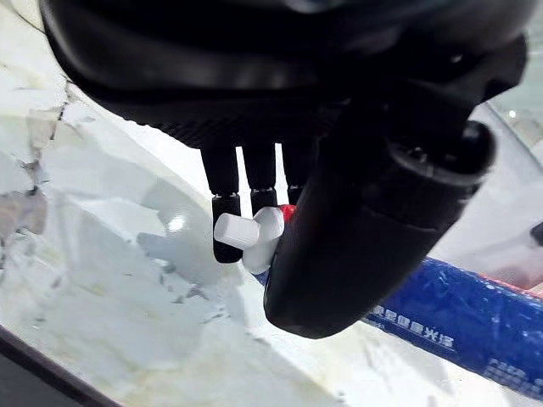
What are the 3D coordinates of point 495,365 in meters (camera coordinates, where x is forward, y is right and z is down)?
(0.082, 0.069, 0.049)

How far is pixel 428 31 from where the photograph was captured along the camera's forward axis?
0.040 meters

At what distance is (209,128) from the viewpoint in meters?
0.071

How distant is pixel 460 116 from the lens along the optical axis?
0.046m

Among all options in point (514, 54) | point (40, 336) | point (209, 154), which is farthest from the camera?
point (40, 336)

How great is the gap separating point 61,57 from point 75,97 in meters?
0.176

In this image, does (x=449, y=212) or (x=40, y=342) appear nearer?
(x=449, y=212)

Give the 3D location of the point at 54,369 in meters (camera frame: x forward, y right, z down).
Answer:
(0.165, -0.150, 0.101)

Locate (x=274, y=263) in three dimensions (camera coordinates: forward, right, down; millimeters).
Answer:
(78, -3, 15)

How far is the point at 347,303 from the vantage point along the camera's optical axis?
6.3 cm

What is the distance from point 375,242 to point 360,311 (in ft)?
0.082

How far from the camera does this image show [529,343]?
0.265 ft

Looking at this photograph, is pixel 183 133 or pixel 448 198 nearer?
pixel 448 198

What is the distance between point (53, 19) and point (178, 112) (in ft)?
0.084

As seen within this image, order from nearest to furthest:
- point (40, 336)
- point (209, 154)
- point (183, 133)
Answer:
1. point (183, 133)
2. point (209, 154)
3. point (40, 336)

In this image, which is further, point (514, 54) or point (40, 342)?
point (40, 342)

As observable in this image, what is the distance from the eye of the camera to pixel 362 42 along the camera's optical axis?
1.67 inches

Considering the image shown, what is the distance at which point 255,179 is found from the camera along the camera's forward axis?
144 mm

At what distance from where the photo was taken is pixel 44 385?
17.8 centimetres

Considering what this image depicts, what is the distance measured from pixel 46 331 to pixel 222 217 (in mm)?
138

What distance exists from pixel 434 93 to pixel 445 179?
1.5 centimetres

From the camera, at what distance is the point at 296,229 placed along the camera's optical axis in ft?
0.205
